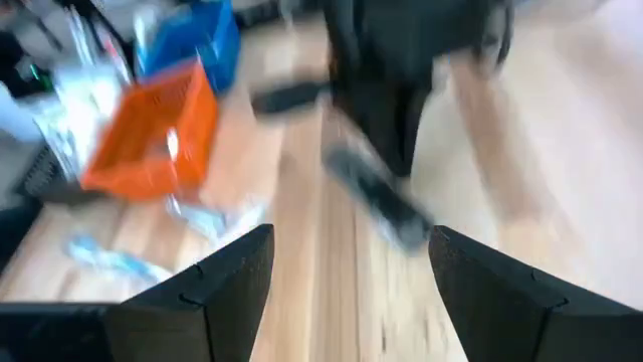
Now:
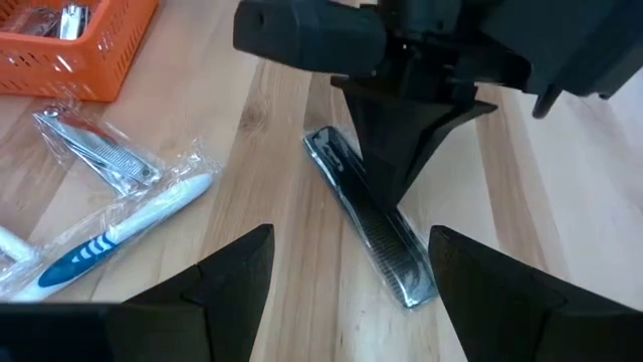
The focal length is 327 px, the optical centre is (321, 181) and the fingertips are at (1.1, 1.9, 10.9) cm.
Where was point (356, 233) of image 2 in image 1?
[367, 214]
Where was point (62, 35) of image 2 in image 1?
[170, 153]
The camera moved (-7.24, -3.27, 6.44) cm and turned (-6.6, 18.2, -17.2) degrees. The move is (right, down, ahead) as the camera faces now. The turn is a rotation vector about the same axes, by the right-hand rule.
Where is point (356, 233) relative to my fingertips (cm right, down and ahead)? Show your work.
Match in image 1: (367, 214)
Lens distortion: small
Corrected for the turn = (367, 214) rotated by (6.6, -18.2, 17.2) degrees = (257, 173)
Parallax in x = 257 - 356 = -99 px
Pixels from centre = 257 - 321 = -64 px
Depth = (focal length · move right - pixels from centre · move ahead) / parallax = (327 · (-7.24) - (-64) · 6.44) / (-99) = (-2367.48 - (-412.16)) / (-99) = -1955.32 / (-99) = 19.8 cm
Right of the camera = (x - centre x) · depth / focal length = (356 - 321) · 19.8 / 327 = 2.1 cm
Down from the camera = (y - centre y) · depth / focal length = (233 - 181) · 19.8 / 327 = 3.1 cm
Offset = (right, down, depth) - fingertips = (2.1, 3.1, 19.8) - (1.1, 1.9, 10.9) = (1.0, 1.2, 8.9) cm
Would closing now pinch that exact spot? no
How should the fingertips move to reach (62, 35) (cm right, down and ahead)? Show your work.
Match in image 1: (170, 153)
Lens distortion: small, but the shift is too small to rely on once the turn is undone
Depth ≈ 22.3 cm
Right of the camera ≈ -17.8 cm
Down from the camera ≈ -10.1 cm
Offset = (right, down, depth) - fingertips = (-17.8, -10.1, 22.3) - (1.1, 1.9, 10.9) = (-18.9, -12.0, 11.4) cm
Would closing now pinch that exact spot? no
